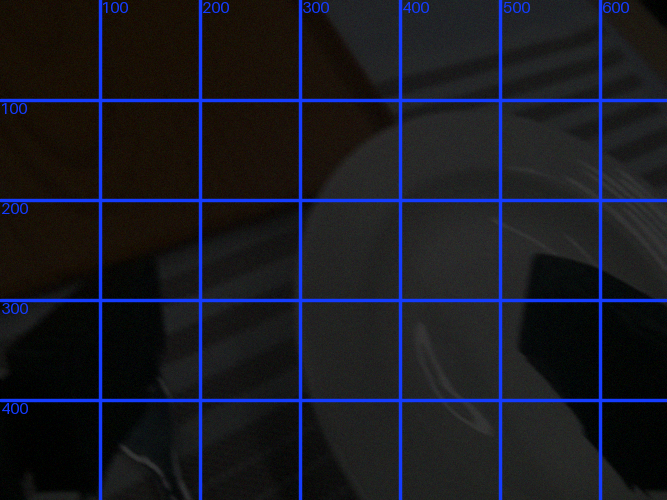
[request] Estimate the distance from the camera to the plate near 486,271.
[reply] 0.224 m
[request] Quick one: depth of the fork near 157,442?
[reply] 0.157 m
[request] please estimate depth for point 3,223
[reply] 0.174 m
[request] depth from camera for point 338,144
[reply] 0.239 m
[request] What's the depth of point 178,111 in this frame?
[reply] 0.221 m
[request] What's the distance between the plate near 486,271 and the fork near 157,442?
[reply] 0.163 m
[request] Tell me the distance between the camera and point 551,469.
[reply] 0.192 m
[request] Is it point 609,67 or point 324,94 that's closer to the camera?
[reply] point 324,94
